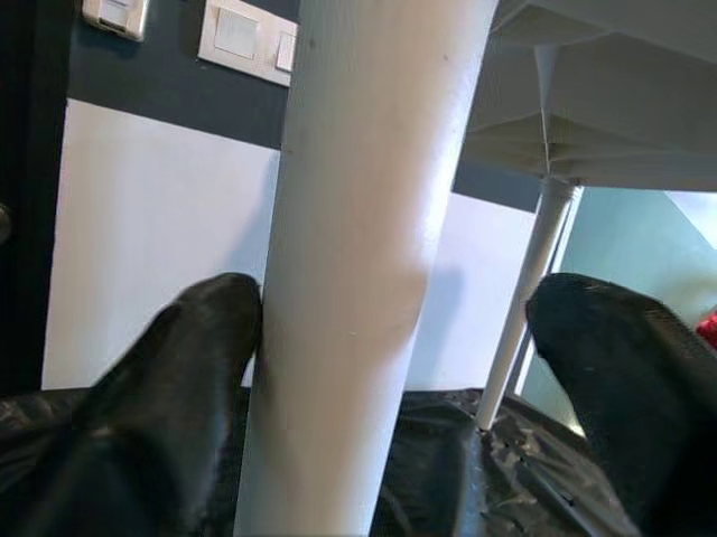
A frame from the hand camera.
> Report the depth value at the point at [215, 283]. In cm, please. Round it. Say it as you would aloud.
Nine centimetres.
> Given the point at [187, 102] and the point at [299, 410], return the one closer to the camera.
The point at [299, 410].
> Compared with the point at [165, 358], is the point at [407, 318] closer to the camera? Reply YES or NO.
NO.
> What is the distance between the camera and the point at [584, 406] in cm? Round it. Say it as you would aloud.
Eight centimetres.
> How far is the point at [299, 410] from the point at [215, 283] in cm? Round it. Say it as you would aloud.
Three centimetres.
